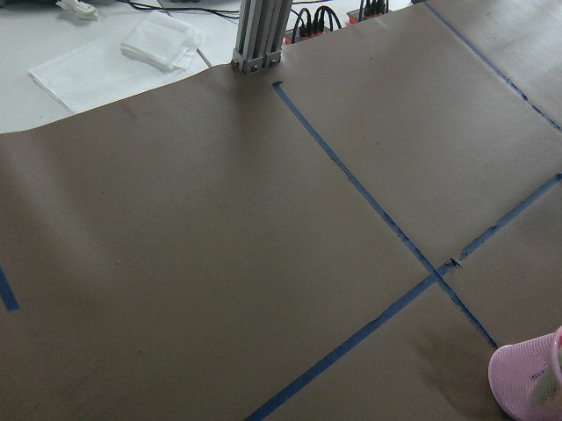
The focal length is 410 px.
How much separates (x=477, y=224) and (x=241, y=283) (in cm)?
32.8

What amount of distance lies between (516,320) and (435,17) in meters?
0.57

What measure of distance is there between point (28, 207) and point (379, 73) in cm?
52.5

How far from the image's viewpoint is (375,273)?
477 mm

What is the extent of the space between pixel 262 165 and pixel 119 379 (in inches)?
11.27

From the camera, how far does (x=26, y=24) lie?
679mm

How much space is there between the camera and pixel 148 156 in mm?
488

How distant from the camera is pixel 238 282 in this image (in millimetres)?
437

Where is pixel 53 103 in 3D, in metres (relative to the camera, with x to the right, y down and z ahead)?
(-0.345, -0.166, 0.615)

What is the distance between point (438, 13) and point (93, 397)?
2.703 ft

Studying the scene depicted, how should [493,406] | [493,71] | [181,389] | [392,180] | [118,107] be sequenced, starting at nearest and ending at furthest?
1. [181,389]
2. [493,406]
3. [118,107]
4. [392,180]
5. [493,71]

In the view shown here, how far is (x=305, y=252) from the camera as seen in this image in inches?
18.56

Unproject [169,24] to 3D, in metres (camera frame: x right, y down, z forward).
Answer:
(-0.200, -0.337, 0.730)

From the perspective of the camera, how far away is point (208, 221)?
0.47 metres

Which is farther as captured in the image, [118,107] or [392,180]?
[392,180]

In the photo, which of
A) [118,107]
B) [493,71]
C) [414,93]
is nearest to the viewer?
[118,107]

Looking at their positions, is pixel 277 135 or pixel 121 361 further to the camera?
pixel 277 135

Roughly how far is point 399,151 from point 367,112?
0.252ft

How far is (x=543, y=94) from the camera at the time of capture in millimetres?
719

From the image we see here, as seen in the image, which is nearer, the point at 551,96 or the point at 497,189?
the point at 497,189

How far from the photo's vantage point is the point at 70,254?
41.5cm

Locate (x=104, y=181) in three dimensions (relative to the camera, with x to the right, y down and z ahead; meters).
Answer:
(-0.200, -0.036, 0.461)

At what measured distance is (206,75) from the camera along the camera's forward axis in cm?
56.8
